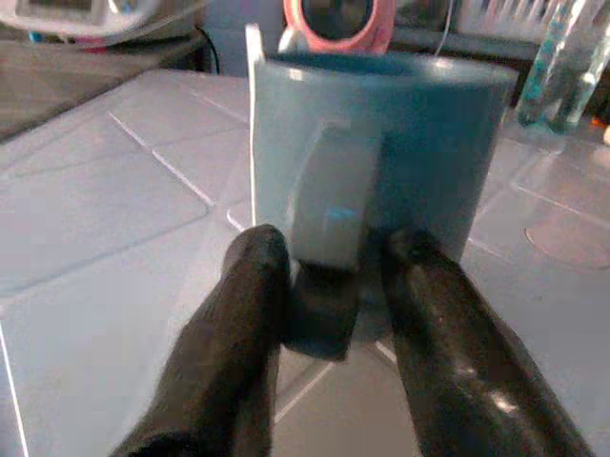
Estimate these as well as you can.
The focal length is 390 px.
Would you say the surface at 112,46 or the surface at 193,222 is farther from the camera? The surface at 112,46.
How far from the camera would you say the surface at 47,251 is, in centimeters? It's roughly 16.0cm from the lens.
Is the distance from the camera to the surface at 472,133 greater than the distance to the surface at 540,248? no
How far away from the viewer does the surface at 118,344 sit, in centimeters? I'd estimate 12.4cm.
